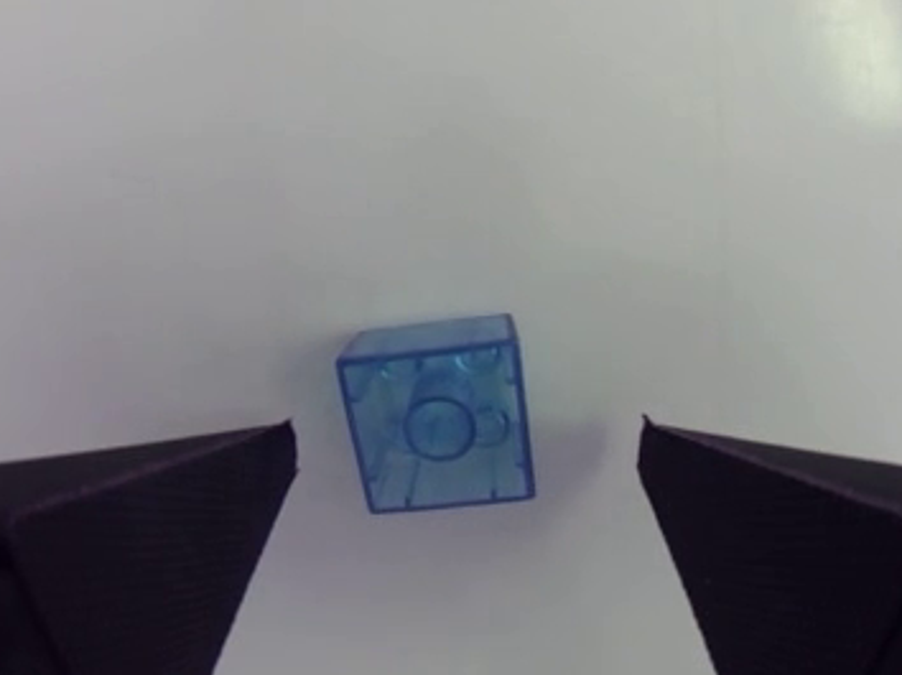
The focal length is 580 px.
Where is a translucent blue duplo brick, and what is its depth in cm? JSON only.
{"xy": [429, 373], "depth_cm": 10.1}
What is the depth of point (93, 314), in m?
0.12
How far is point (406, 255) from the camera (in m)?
0.12
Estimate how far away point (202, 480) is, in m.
0.07
